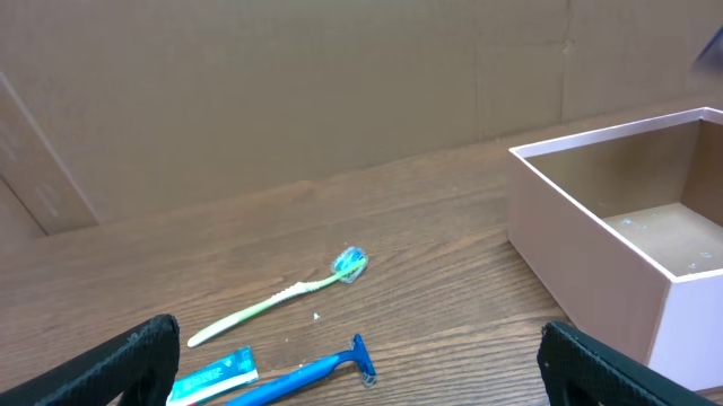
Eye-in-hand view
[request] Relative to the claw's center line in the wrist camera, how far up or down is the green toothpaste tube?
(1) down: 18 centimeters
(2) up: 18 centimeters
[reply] (1) down: 18 centimeters
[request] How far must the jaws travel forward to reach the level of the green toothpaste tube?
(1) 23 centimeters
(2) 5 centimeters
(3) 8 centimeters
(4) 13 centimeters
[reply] (4) 13 centimeters
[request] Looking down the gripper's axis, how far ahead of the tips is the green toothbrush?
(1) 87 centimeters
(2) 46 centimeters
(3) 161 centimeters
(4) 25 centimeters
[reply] (4) 25 centimeters
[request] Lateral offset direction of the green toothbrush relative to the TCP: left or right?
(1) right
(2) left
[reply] (2) left
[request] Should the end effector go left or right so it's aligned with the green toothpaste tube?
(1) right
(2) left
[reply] (2) left
